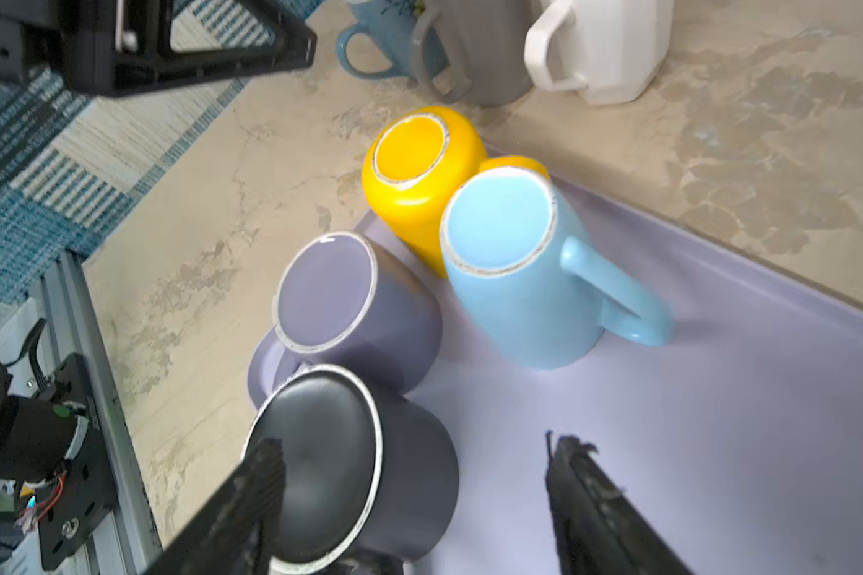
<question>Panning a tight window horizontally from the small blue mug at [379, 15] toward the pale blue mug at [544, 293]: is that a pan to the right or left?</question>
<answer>Right.</answer>
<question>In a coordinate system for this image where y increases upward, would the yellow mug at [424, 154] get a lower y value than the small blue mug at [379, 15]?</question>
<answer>Yes.</answer>
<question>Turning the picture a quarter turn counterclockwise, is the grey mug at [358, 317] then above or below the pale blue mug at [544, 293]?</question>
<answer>Below.</answer>
